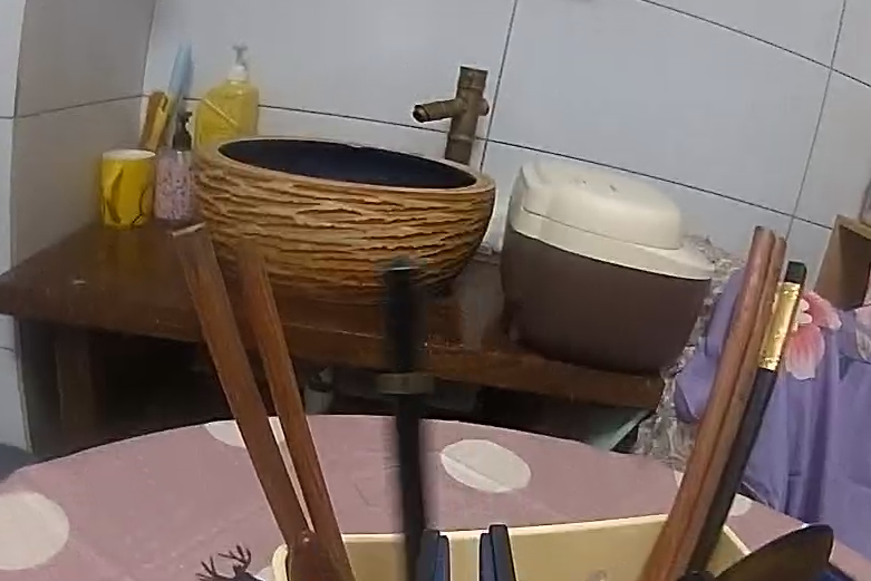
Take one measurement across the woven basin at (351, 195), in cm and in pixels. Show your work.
Physical size ≈ 32.6 cm
Opposite edges: (203, 215), (484, 234)
Size in the image = √((484 − 203)² + (234 − 215)²) = 282 px
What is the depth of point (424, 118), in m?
0.907
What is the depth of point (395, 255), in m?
0.722
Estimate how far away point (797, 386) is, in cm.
71.9
